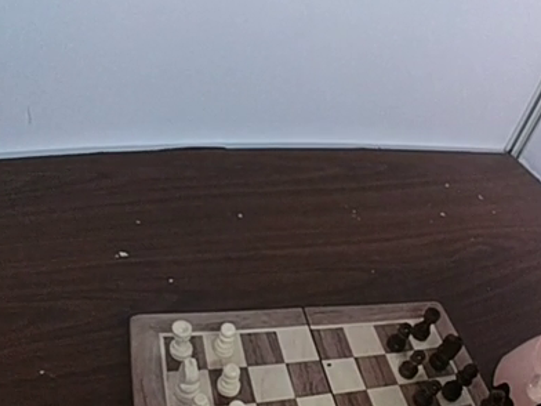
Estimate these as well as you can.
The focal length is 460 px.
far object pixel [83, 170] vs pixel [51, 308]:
pixel [83, 170]
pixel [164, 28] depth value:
513 mm
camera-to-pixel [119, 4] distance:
475 mm
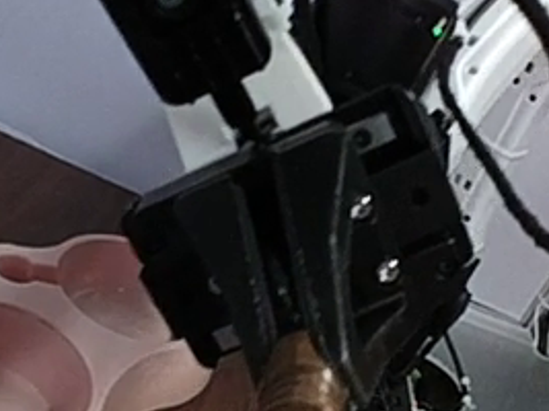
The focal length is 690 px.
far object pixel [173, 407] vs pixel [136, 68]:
pixel [136, 68]
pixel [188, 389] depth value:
507 mm
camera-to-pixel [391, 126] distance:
211 mm
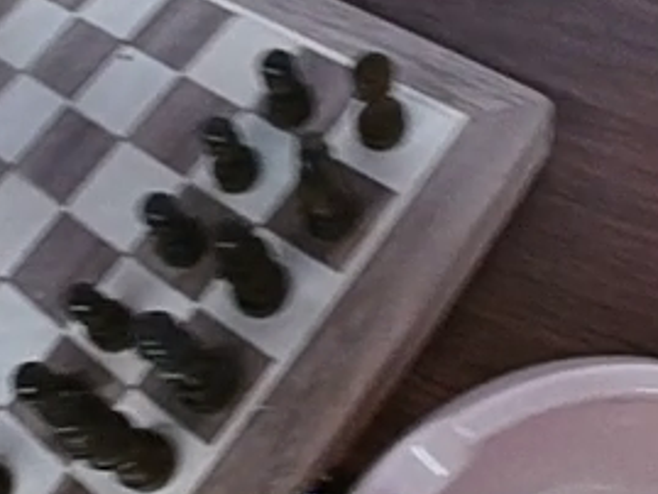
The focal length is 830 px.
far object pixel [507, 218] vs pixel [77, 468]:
pixel [507, 218]
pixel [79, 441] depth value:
180 mm
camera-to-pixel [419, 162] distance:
250 mm
